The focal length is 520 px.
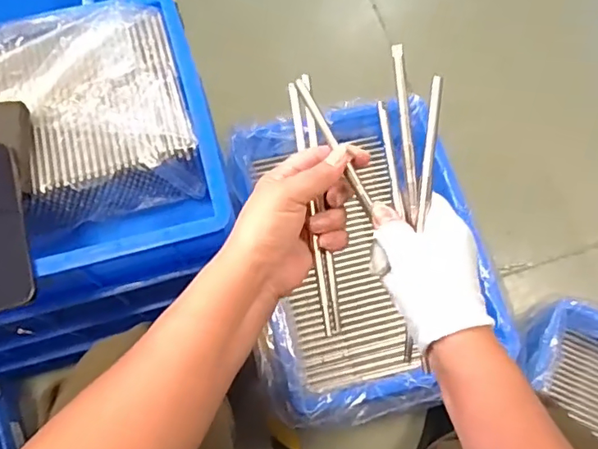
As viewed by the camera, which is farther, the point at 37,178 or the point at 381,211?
the point at 37,178

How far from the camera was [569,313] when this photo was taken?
789mm

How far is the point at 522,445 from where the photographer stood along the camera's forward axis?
0.32 meters

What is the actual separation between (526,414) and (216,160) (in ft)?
1.17

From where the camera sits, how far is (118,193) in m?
0.58

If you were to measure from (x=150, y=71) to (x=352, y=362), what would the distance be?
0.43m

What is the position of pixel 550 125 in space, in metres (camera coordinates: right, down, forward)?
(0.463, -0.182, 0.957)

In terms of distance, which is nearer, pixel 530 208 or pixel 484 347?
pixel 484 347

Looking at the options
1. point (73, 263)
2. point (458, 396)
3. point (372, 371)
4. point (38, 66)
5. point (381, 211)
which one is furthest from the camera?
point (372, 371)

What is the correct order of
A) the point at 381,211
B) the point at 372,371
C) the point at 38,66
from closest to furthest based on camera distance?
1. the point at 381,211
2. the point at 38,66
3. the point at 372,371

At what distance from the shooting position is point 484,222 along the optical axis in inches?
38.05

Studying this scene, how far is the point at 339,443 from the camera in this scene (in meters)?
0.82

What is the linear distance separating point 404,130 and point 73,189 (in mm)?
353

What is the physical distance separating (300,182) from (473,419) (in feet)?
0.65

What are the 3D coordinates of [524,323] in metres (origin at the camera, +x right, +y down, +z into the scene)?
(0.365, 0.161, 0.838)

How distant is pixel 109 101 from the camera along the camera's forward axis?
567mm

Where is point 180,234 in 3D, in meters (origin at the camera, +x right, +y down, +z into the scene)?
(-0.116, 0.010, 0.515)

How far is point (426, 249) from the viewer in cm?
37.7

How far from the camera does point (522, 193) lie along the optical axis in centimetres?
93.7

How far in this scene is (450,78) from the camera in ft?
3.50

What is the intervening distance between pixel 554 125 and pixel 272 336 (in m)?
0.66

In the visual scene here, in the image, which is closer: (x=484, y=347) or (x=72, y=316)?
(x=484, y=347)

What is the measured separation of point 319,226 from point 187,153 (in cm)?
20.6
